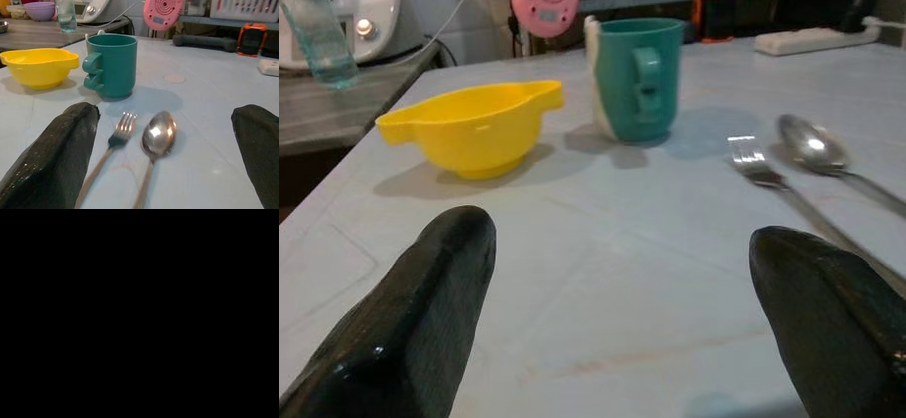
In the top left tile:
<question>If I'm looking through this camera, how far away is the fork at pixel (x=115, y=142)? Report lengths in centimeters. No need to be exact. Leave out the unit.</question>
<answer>25</answer>
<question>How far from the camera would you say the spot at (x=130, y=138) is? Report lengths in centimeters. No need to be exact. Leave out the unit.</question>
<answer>26</answer>
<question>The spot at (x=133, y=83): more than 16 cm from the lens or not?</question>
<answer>Yes.</answer>
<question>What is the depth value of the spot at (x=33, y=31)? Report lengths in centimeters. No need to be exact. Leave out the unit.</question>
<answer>81</answer>
